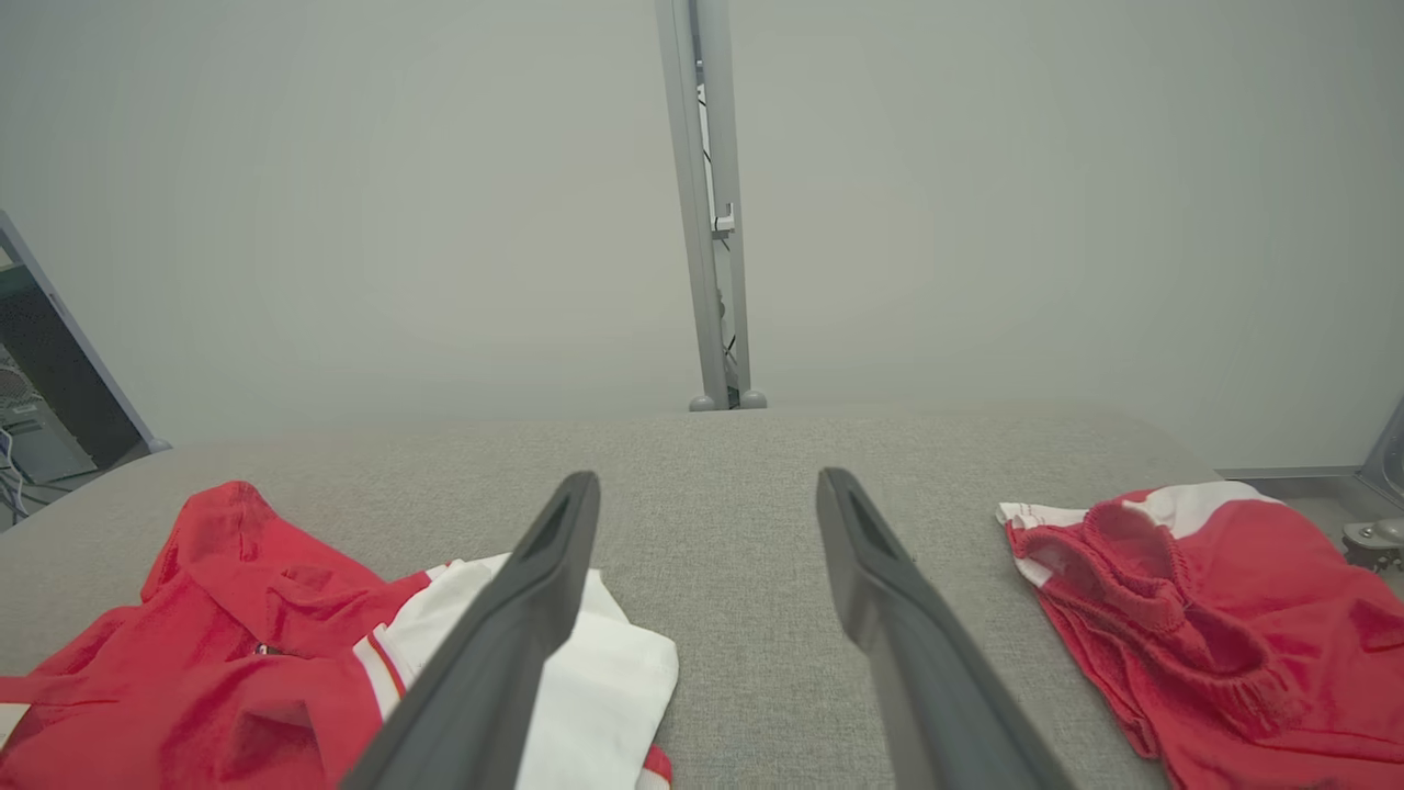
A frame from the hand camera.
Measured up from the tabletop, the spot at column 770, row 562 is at 0.0 centimeters.
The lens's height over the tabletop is 22.7 centimeters.
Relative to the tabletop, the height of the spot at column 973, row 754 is 16.6 centimeters.
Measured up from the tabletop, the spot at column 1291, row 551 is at 2.9 centimeters.
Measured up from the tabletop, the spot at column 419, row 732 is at 17.4 centimeters.
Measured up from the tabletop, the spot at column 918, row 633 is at 16.7 centimeters.
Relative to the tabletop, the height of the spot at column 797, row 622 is 0.0 centimeters.
